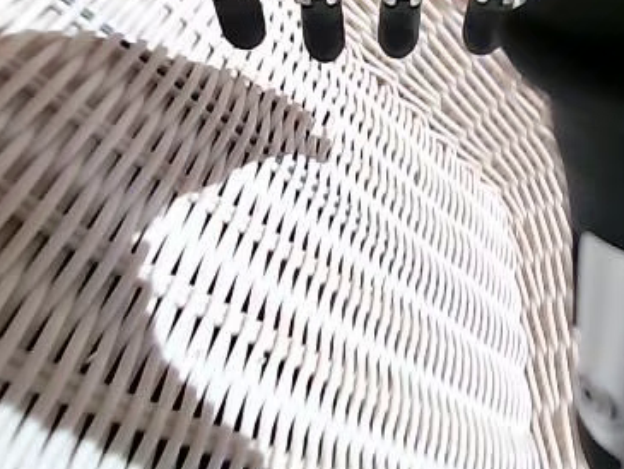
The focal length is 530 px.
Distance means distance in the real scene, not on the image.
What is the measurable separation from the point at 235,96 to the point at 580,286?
128mm

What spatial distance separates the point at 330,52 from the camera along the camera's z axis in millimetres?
148

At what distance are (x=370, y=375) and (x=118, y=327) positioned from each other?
0.08m

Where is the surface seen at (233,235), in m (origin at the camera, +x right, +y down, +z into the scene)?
(-0.022, 0.000, 0.153)

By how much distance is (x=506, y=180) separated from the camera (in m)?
0.30

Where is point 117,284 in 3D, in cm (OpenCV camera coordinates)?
(-4.4, 1.1, 12.5)

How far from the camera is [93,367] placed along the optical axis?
0.12 metres

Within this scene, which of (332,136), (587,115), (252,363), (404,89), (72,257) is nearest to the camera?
(587,115)

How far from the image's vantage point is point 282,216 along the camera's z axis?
0.554 feet

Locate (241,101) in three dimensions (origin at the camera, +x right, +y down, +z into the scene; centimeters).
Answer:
(-2.3, -4.4, 17.3)

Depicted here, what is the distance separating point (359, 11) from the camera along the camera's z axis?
231 mm

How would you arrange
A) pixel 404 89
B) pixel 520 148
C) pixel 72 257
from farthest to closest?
1. pixel 520 148
2. pixel 404 89
3. pixel 72 257

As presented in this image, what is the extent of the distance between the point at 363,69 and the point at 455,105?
55 mm

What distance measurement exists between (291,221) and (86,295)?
0.07 metres

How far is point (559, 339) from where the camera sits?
0.25 meters

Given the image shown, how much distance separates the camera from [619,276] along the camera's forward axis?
65mm

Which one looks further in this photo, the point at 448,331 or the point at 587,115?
the point at 448,331

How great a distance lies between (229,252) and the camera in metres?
0.15

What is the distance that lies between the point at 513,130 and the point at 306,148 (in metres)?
0.14

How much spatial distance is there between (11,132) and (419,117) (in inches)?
7.57

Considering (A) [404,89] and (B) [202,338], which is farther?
(A) [404,89]

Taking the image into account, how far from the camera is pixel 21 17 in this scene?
12.9 centimetres

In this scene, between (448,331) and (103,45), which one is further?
(448,331)
